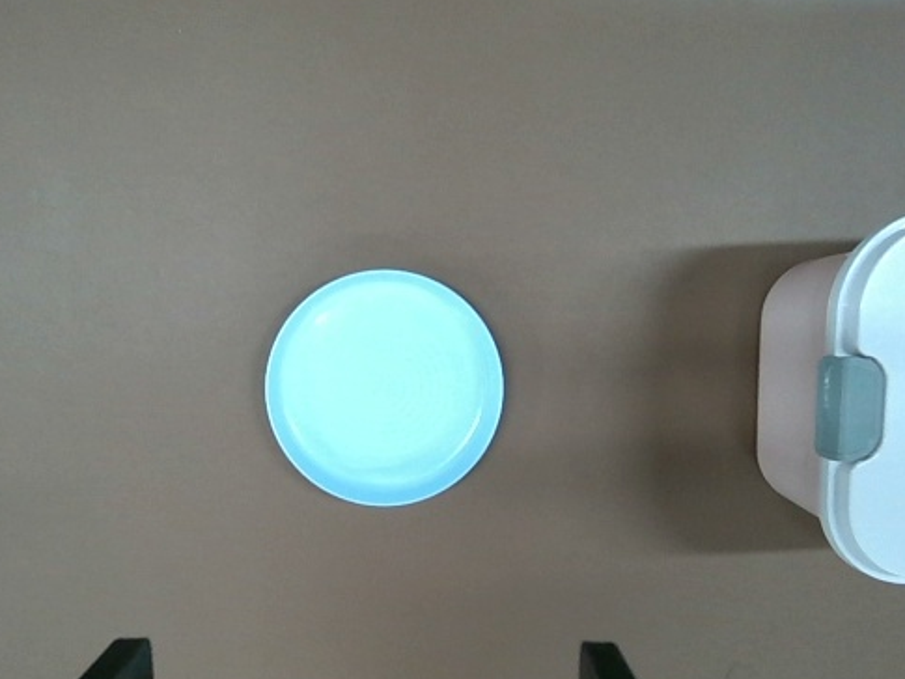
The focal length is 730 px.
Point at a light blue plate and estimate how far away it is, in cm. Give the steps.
Location: (387, 377)
Edge pixels: (265, 388), (502, 388)
Apparent size = 502 - 265 = 237 px
Physical size ≈ 18.5 cm
Depth = focal length * physical size / apparent size = 730 * 18.5 / 237 = 57.0 cm
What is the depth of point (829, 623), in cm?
62.8
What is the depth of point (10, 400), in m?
0.569
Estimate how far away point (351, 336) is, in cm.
56.4
